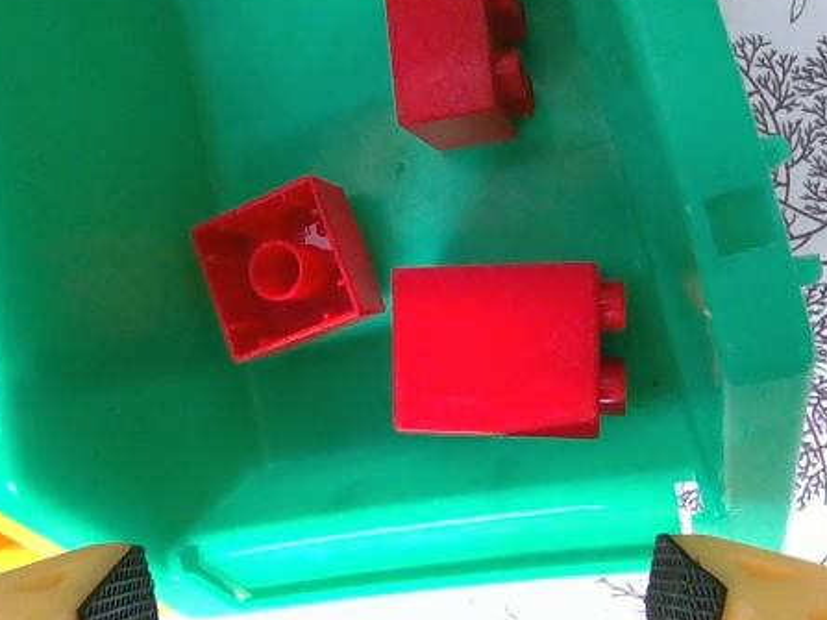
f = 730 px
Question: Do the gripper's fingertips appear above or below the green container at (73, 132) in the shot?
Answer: Below.

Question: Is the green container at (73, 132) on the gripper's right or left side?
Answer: Left.

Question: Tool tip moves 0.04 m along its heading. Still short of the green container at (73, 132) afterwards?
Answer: Yes.

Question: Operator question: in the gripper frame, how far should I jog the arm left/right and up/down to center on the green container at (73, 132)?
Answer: Left by 0.063 m; up by 0.042 m.

